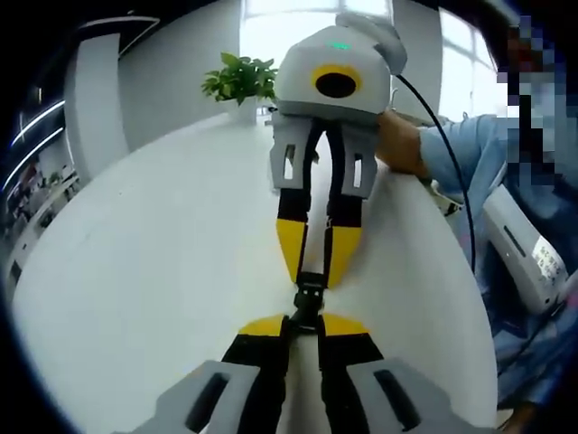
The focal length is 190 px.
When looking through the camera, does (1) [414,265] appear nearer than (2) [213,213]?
Yes

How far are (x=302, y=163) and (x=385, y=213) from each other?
14.8 cm

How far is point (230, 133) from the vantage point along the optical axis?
0.596 meters

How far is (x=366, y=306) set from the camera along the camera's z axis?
134mm

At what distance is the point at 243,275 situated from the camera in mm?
159

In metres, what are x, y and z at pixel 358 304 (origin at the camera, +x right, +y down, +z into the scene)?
(0.048, 0.060, 0.136)

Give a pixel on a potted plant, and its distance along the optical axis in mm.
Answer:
[239,80], 566 mm

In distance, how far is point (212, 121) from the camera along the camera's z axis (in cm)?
93.5

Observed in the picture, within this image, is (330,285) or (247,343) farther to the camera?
(330,285)

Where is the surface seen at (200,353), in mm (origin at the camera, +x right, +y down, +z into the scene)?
(-70, 90, 103)

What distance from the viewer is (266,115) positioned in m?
0.938

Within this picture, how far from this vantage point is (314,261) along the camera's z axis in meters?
0.170

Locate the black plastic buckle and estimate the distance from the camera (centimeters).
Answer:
(310,298), 12.9 centimeters

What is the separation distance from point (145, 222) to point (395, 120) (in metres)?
0.424

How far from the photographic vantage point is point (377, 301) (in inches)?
5.38

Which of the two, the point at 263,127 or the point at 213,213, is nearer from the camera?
the point at 213,213

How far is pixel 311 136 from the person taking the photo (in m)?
0.130

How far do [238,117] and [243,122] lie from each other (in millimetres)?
33

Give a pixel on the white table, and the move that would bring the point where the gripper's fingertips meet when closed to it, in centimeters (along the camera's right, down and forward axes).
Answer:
(135,271), offset (-17.6, -0.1, 2.6)

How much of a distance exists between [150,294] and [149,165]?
475 mm
